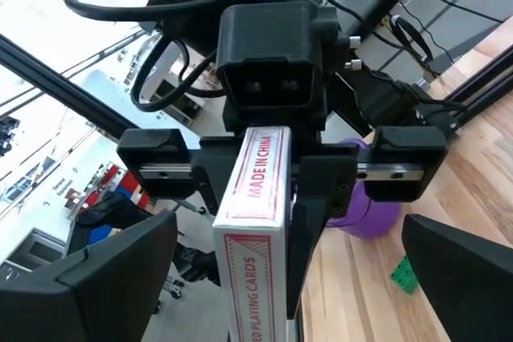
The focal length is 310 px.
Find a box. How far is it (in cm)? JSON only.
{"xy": [255, 209], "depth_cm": 8.4}
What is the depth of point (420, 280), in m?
0.097
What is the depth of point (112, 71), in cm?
440.1
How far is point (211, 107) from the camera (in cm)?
504.2
